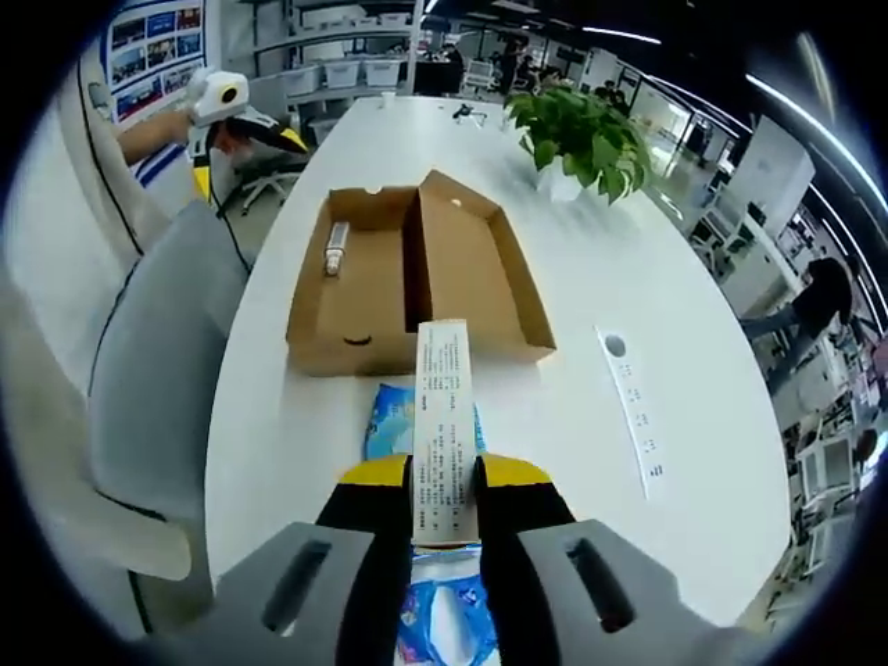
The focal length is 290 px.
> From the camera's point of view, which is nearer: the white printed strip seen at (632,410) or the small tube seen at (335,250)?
white printed strip
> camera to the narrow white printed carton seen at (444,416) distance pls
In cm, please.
13.0
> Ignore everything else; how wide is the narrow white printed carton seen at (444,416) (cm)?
2.8
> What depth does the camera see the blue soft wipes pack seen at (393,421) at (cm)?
28.4
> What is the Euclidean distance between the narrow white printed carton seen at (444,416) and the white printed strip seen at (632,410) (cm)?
36.3
